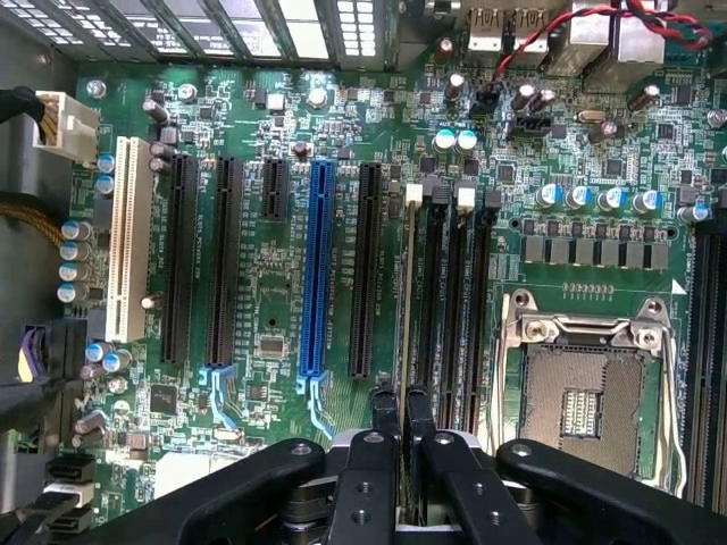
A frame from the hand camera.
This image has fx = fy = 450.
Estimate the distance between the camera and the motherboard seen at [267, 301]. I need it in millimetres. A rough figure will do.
196
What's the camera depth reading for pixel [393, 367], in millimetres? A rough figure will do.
193
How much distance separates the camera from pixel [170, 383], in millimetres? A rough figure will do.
198
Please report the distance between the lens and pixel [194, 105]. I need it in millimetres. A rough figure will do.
197
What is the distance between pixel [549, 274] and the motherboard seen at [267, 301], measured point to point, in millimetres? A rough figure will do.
122
